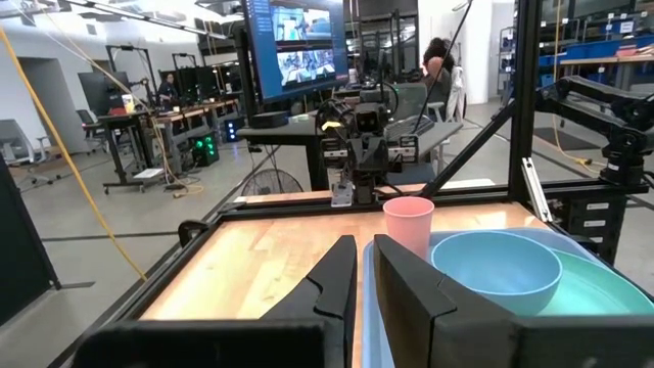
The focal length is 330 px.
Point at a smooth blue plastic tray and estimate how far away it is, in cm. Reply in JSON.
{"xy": [373, 327], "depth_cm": 43.8}
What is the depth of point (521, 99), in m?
0.718
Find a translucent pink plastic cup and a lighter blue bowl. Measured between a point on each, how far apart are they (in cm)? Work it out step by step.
Translucent pink plastic cup: at (401, 205), depth ≈ 58.5 cm
Lighter blue bowl: at (482, 267), depth ≈ 49.1 cm
Offset in the image plane ≈ 13.4 cm
Depth offset = 58.5 − 49.1 = 9.4 cm
Total distance = √(offset in the image plane² + depth offset²) = √(13.4² + 9.4²) = 16.4 cm
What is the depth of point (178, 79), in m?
4.793
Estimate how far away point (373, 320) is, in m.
0.451
